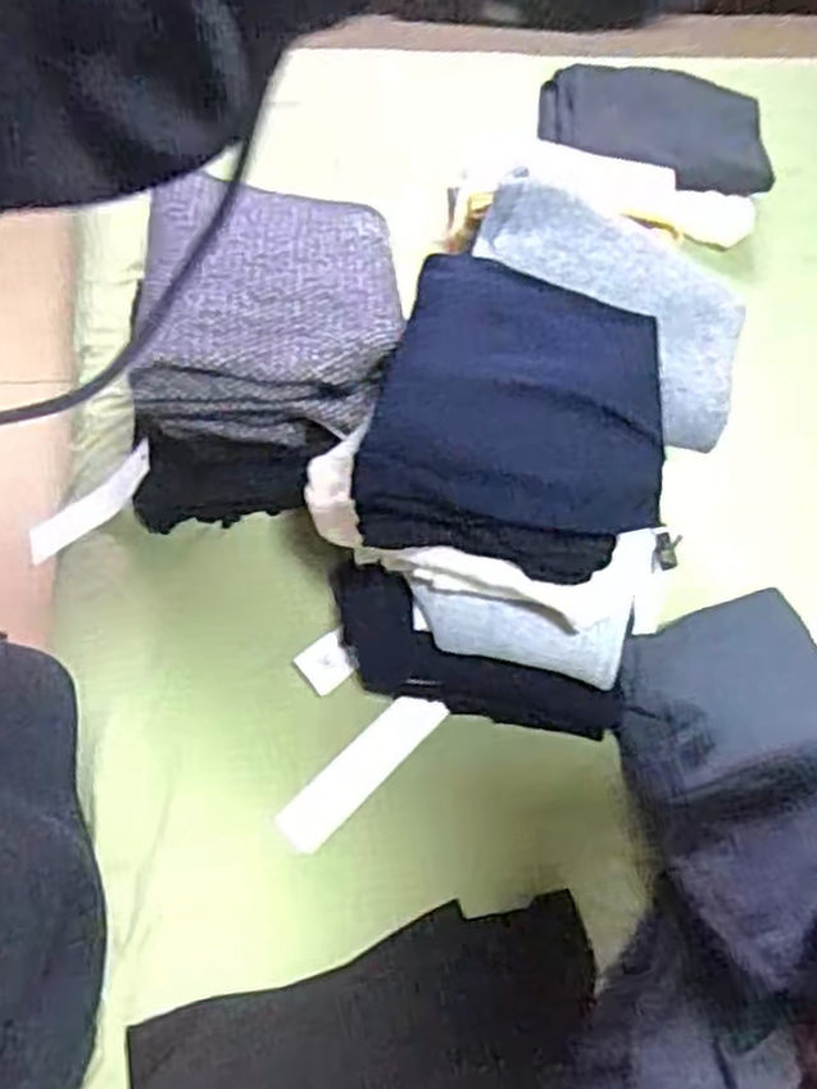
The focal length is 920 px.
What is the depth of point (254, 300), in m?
0.849
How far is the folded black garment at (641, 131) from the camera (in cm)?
115.5
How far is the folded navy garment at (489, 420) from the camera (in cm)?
79.0
